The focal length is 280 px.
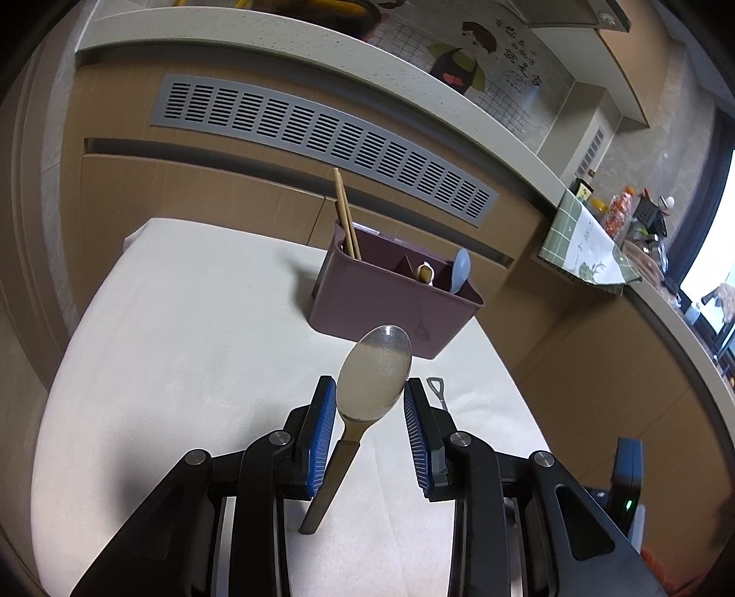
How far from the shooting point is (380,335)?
13.9 centimetres

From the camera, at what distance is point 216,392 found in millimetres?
208

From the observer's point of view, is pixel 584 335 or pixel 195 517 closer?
pixel 195 517

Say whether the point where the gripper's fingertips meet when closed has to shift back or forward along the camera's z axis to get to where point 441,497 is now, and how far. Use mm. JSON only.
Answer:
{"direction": "back", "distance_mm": 63}

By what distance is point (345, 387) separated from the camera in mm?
128

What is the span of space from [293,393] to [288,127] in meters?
0.338

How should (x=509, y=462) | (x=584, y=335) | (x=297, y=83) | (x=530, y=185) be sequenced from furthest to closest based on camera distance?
1. (x=584, y=335)
2. (x=530, y=185)
3. (x=297, y=83)
4. (x=509, y=462)

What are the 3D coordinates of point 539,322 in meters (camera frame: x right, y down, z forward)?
(0.548, 0.039, 0.788)

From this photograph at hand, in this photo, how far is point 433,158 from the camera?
39.5 centimetres

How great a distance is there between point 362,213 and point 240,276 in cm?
21.9

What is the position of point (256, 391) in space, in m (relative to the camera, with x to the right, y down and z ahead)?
(-0.099, 0.072, 0.229)

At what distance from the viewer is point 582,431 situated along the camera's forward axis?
636 mm

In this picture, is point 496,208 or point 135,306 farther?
point 496,208

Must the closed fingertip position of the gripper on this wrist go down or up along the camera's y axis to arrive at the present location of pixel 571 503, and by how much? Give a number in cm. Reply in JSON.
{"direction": "down", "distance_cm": 1.7}

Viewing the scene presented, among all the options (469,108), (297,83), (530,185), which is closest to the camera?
(297,83)

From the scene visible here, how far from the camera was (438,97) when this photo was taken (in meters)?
0.307

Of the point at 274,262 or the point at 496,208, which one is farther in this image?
the point at 496,208

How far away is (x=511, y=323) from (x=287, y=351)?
686 mm

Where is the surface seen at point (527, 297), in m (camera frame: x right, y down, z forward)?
(0.432, -0.035, 0.684)

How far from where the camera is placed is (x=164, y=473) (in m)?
0.137

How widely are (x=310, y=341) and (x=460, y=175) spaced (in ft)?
1.193

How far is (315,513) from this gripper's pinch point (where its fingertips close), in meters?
0.098

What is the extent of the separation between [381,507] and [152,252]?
1.266ft

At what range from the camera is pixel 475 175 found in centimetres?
42.9

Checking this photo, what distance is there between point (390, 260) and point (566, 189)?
0.448 metres

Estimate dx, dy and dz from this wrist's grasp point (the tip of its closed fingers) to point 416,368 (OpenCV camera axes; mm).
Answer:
(61, 38, 215)

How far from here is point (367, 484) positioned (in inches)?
8.09
